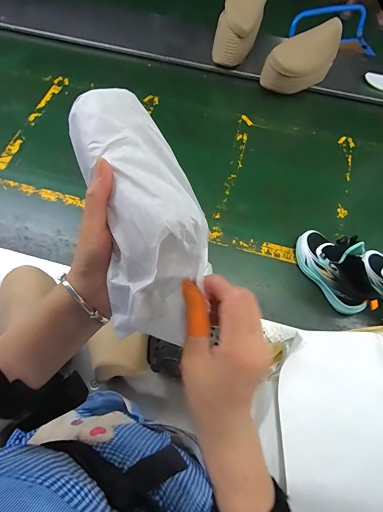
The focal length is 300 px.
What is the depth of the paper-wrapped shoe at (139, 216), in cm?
26.6
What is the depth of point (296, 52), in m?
0.842
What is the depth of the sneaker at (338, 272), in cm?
63.8
